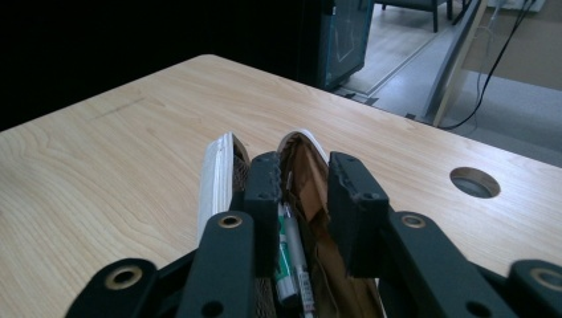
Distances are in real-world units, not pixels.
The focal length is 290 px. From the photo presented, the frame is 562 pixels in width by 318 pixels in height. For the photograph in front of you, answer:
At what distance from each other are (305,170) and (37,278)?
0.243 metres

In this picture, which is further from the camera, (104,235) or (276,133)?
(276,133)

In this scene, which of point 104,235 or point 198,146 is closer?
point 104,235

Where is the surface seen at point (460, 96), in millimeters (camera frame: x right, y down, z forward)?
(1018, -358, 1607)

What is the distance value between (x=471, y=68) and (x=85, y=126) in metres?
1.498

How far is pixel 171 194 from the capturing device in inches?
12.18

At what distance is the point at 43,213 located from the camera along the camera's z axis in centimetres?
29.1

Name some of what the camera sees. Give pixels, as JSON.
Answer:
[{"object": "pen", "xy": [293, 255]}]

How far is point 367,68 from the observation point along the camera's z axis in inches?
81.53

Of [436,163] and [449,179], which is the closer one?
[449,179]

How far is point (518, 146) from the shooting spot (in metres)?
1.393

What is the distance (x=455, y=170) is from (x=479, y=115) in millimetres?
1578

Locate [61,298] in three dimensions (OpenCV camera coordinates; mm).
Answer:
(-173, 110, 227)

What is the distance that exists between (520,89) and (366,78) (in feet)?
3.150

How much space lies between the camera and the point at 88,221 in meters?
0.283

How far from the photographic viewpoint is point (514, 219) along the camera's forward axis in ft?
0.912

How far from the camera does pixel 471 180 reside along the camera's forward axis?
0.322 metres

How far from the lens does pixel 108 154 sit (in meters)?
0.364
